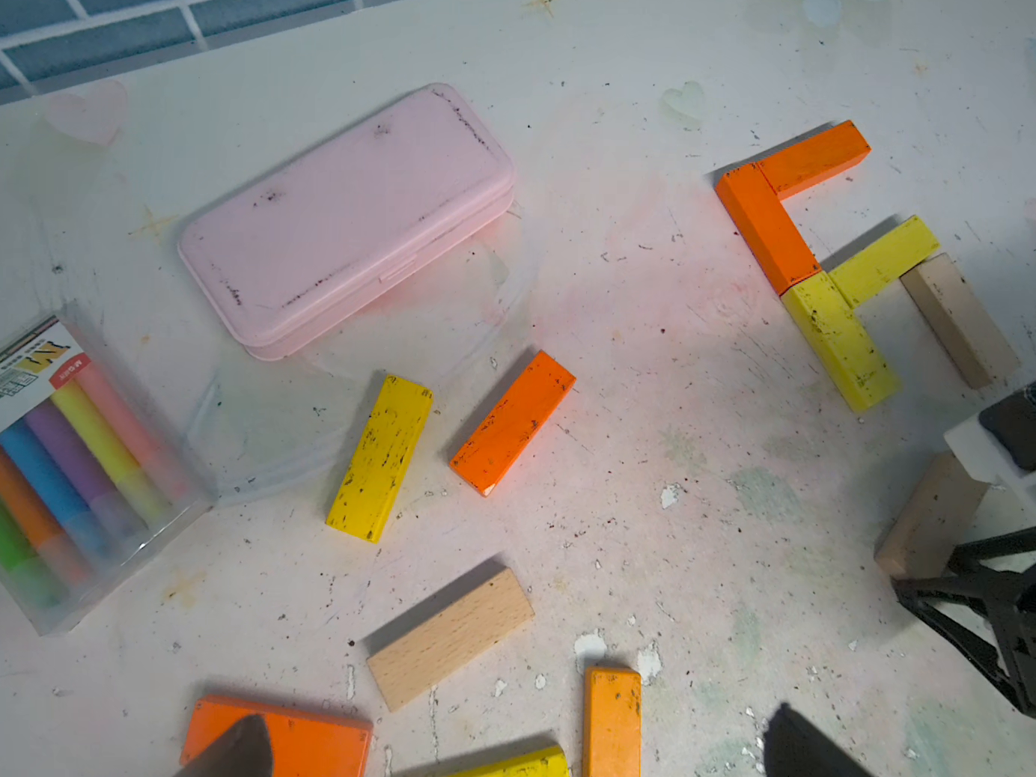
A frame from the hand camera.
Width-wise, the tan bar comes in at 1.4 in.
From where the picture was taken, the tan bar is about 13.6 in away.
